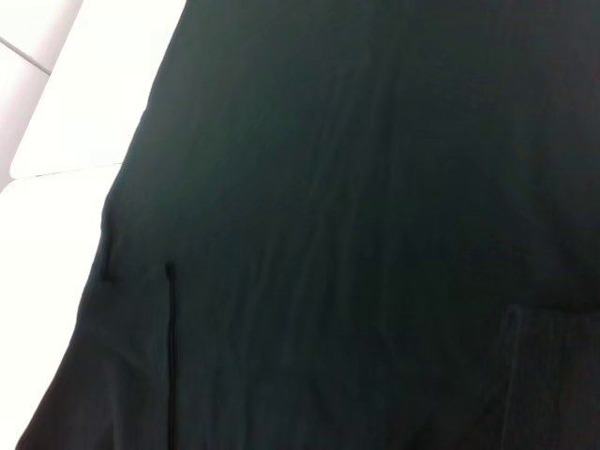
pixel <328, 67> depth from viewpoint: 0.47 meters
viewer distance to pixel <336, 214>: 0.39 meters
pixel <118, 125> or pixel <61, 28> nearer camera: pixel <118, 125>
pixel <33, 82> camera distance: 0.92 meters
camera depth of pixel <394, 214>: 0.37 meters
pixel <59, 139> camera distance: 0.74 meters
